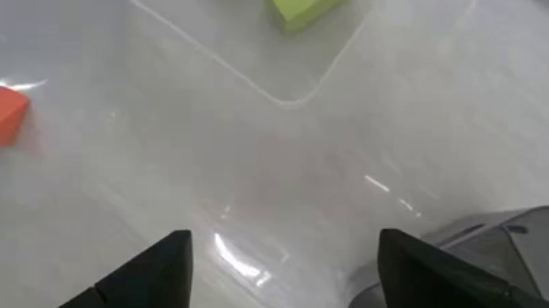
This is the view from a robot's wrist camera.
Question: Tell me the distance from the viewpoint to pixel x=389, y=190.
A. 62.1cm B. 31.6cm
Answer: B

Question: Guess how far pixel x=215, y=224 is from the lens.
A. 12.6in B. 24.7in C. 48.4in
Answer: A

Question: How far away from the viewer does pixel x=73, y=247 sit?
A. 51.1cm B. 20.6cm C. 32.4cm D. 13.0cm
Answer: C

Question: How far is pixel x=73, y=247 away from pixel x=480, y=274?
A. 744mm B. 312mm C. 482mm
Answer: B

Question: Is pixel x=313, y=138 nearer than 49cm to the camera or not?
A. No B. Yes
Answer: B

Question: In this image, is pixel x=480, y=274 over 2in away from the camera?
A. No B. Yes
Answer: B

